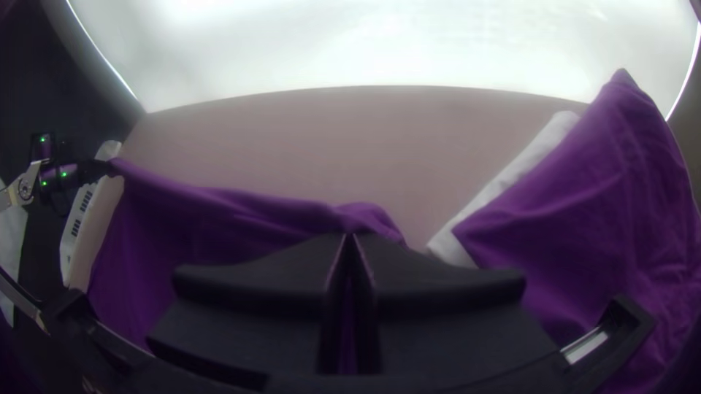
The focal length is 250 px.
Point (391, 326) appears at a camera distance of 36 mm.
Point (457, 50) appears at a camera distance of 367 mm.
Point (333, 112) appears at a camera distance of 325 mm.
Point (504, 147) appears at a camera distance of 231 mm.
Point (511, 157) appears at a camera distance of 223 mm.
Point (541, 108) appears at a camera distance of 243 mm.
